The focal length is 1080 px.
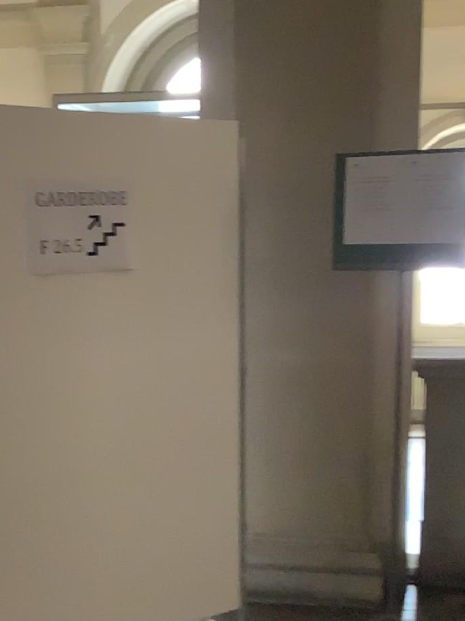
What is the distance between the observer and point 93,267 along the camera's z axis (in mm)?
3544

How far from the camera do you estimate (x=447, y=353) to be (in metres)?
5.01

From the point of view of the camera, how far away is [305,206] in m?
4.43

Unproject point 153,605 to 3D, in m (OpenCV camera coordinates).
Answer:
(-0.28, 1.05, 3.77)

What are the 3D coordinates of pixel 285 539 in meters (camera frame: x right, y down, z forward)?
(0.23, 0.97, 4.54)

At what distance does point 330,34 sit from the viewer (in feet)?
14.4

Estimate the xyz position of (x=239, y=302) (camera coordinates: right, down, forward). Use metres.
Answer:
(0.03, -0.03, 4.50)

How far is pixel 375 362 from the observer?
4.45 metres

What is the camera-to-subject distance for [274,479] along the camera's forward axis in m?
4.54

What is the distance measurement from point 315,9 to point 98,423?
1900 mm

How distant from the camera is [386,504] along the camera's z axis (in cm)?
449

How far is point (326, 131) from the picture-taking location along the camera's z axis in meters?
4.41

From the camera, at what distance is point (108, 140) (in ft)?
11.7
